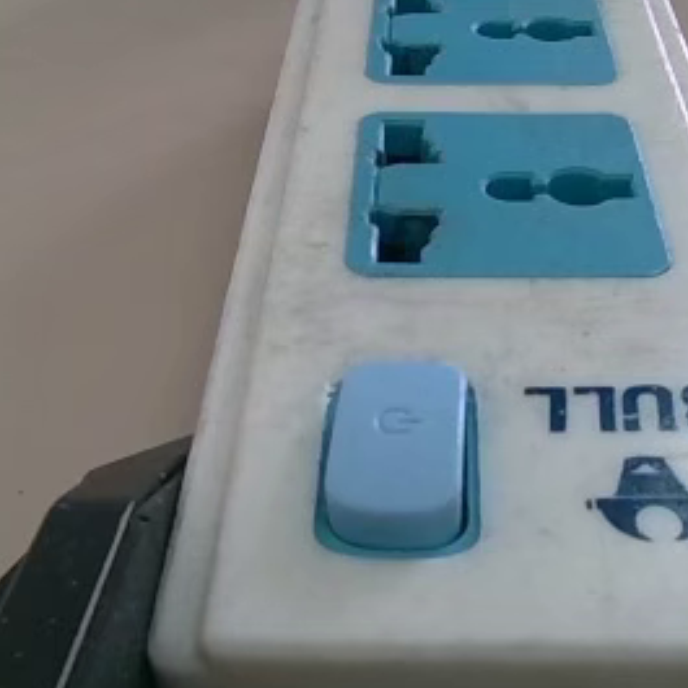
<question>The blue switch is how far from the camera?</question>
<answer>Around 0.08 m.</answer>
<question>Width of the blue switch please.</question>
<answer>Around 0.01 m.</answer>
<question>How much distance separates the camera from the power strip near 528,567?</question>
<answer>Around 0.08 m.</answer>
